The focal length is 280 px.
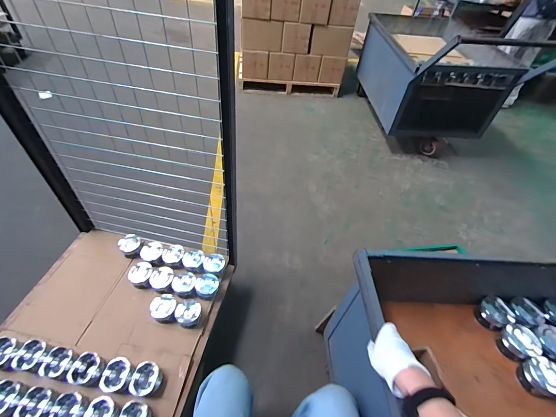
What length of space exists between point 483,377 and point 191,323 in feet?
2.815

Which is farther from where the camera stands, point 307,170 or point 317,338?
point 307,170

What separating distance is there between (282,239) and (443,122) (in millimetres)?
1402

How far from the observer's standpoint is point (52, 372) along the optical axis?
83.2 cm

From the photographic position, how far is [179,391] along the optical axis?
0.860 meters

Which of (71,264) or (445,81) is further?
(445,81)

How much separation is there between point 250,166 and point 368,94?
4.053ft

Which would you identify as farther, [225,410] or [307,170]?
[307,170]

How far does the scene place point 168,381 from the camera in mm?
862

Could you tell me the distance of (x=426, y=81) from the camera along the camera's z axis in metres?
1.747

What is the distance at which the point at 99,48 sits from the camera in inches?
27.54

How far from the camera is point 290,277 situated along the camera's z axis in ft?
4.567

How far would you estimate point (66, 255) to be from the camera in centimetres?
114.4

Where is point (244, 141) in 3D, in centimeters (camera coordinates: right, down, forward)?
(-24.6, -49.5, 208.3)

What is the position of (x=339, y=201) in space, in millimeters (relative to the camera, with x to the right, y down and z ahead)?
(372, -40, 1715)

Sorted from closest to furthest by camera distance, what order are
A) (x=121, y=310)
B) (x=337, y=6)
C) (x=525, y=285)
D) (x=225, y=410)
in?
(x=225, y=410) → (x=525, y=285) → (x=121, y=310) → (x=337, y=6)

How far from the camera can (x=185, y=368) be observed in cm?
90.5

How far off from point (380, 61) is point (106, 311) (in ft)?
7.281

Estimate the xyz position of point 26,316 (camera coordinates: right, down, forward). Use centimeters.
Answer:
(-84.8, 36.4, 95.3)

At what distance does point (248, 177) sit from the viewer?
174.6 centimetres

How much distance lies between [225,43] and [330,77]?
2.199 m

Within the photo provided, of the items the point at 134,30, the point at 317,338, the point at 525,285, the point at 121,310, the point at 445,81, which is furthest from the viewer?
the point at 445,81

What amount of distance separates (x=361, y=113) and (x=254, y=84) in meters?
1.011
